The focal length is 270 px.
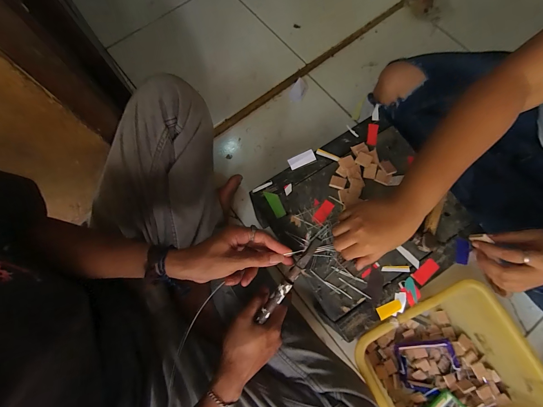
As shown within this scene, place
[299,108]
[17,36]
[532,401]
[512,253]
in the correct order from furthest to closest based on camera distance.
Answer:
[299,108], [532,401], [512,253], [17,36]

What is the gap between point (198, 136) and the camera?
18.62 inches

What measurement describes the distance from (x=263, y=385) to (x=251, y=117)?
592mm

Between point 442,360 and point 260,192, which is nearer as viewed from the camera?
point 260,192

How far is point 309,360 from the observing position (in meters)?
0.44

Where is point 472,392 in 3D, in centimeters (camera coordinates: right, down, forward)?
(37.7, 35.4, 50.3)

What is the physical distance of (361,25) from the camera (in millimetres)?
757

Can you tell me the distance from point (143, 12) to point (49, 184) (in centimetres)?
61.1

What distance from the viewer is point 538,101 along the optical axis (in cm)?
35.2

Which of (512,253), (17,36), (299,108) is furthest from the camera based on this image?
(299,108)

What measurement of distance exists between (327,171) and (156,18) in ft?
2.40

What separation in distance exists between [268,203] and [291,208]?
39 millimetres

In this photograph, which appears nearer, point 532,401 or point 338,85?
point 532,401

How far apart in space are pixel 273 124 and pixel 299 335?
0.50 meters

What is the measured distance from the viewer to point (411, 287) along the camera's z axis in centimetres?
40.2

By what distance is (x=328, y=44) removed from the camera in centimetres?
73.5

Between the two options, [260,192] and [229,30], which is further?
[229,30]

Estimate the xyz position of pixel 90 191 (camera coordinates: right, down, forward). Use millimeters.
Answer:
(-377, -25, 557)

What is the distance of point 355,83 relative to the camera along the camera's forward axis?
0.72m

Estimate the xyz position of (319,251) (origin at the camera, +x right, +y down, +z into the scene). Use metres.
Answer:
(0.073, 0.074, 0.415)

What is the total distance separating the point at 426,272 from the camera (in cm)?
40.5

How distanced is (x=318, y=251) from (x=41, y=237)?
0.37m

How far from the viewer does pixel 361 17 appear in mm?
758
